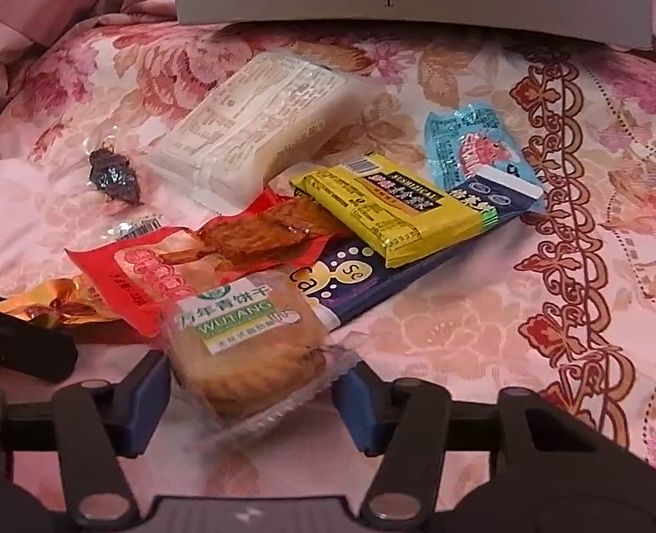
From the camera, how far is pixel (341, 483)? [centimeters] 14.2 cm
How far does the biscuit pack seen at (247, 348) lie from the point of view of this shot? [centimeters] 12.6 cm
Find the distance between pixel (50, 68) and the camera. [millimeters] 395 mm
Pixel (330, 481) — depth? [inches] 5.6 in
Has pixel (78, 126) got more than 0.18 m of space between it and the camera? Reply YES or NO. YES
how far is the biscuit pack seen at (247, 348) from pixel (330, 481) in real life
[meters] 0.053 m
